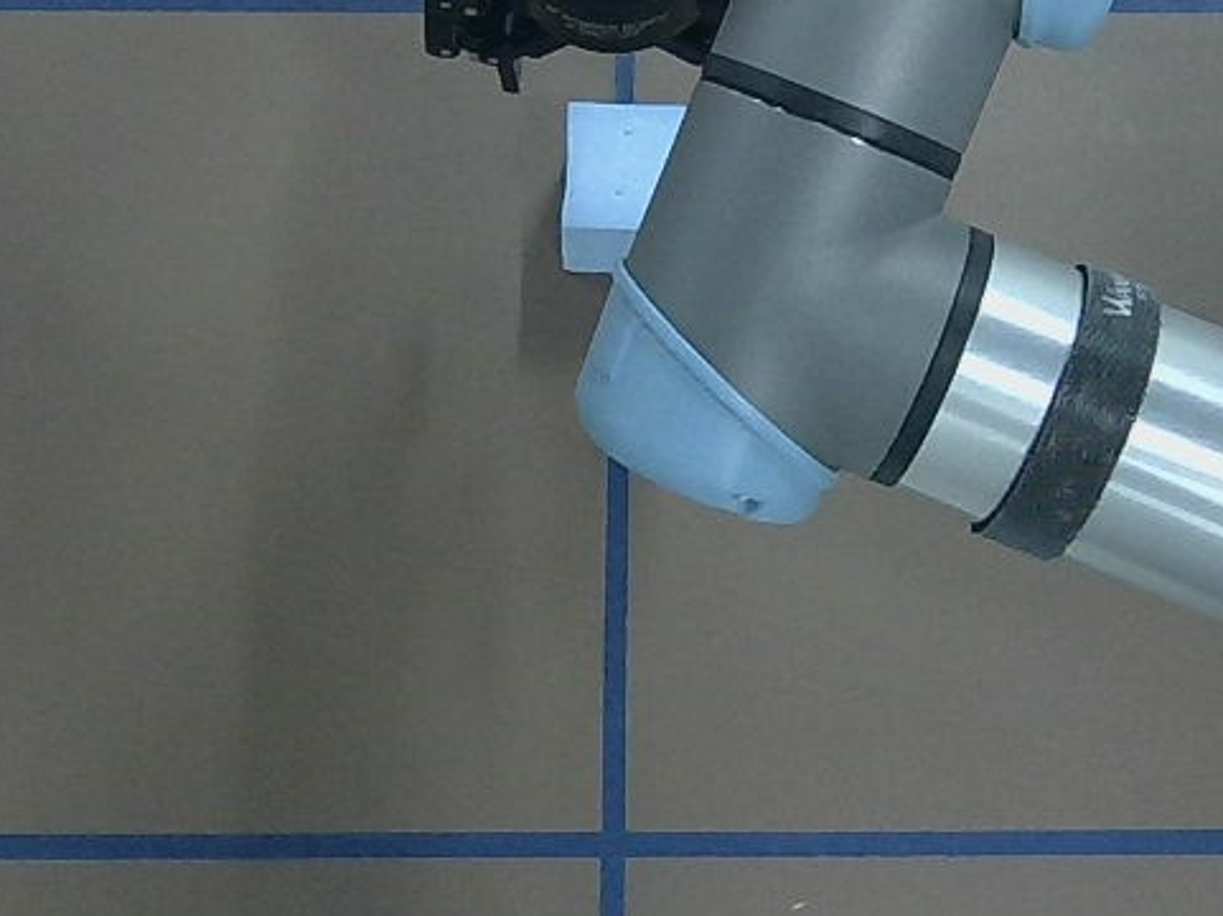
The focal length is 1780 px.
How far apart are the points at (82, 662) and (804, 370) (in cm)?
46.7
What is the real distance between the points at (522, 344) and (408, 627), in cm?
13.9
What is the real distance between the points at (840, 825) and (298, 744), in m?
0.236
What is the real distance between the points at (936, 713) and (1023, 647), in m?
0.049
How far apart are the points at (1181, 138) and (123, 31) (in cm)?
52.9
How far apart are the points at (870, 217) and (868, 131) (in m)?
0.022
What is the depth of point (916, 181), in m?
0.464
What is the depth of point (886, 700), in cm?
78.2
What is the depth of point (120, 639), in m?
0.789
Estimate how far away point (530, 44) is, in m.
0.680
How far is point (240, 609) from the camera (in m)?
0.793
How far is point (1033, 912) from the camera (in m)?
0.754
